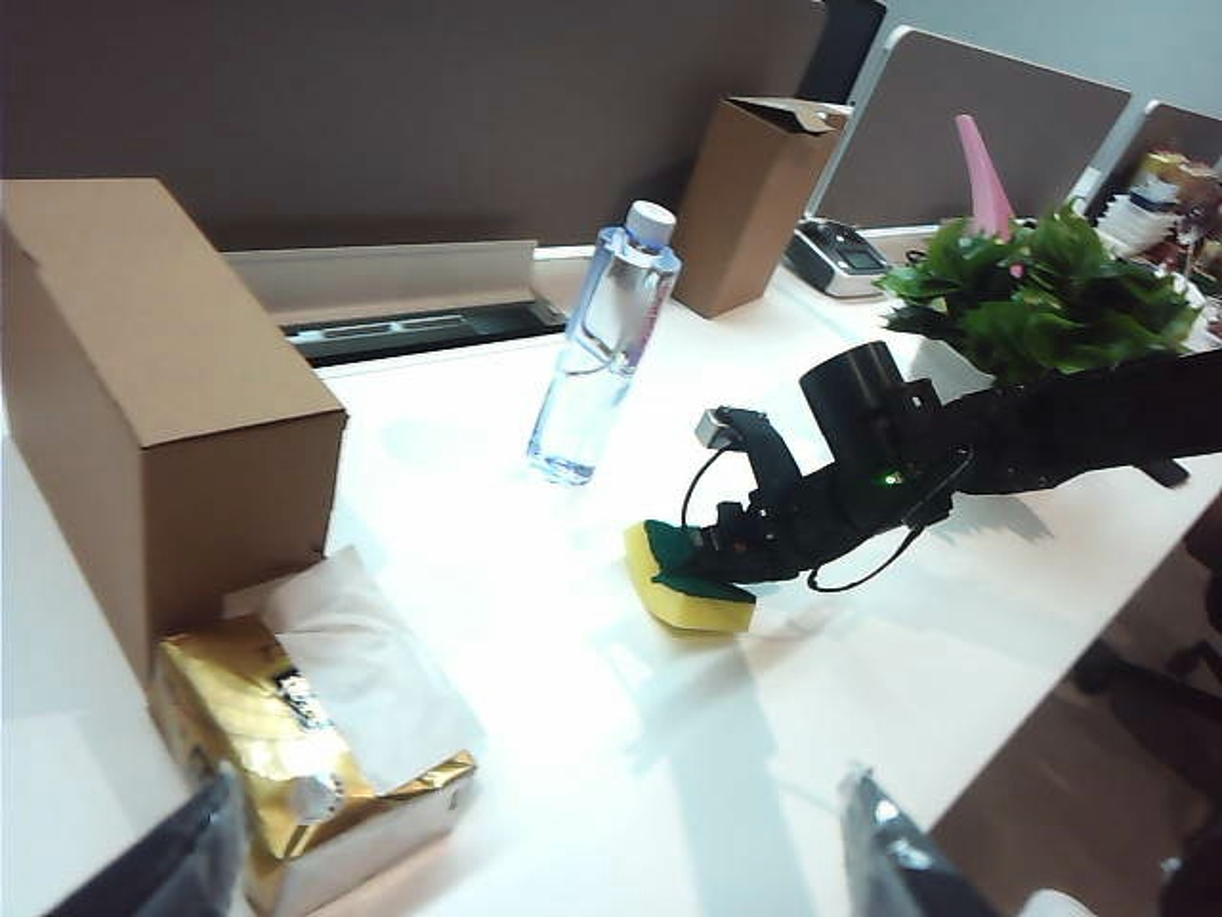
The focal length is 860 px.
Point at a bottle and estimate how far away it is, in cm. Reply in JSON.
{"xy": [634, 268], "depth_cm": 59.9}
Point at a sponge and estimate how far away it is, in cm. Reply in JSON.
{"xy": [690, 602], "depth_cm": 60.8}
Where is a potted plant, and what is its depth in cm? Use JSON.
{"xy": [1033, 304], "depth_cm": 80.7}
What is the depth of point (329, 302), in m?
0.80
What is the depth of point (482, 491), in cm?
67.2
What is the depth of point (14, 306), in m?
0.47
